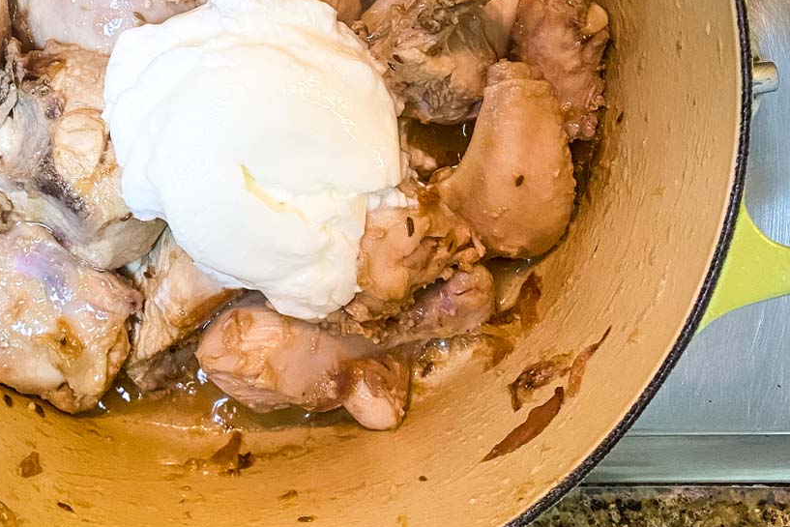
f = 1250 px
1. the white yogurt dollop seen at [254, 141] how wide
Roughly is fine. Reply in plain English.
To fit around the white yogurt dollop seen at [254, 141], the fingers should spread 9cm.
